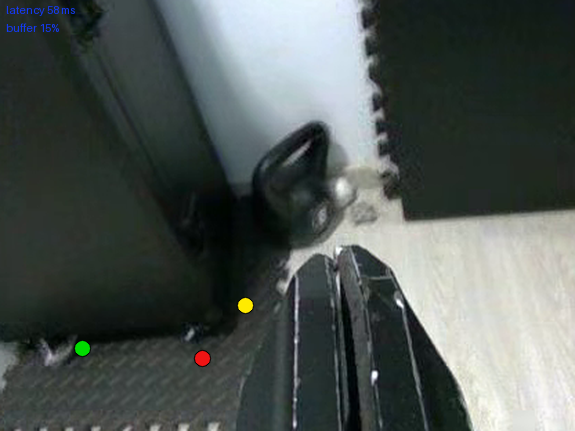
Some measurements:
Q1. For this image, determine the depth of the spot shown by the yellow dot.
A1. 1082 millimeters

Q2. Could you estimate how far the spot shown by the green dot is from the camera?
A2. 1086 millimeters

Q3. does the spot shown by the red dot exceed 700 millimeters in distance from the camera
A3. yes

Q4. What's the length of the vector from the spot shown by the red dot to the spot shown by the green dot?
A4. 248 millimeters

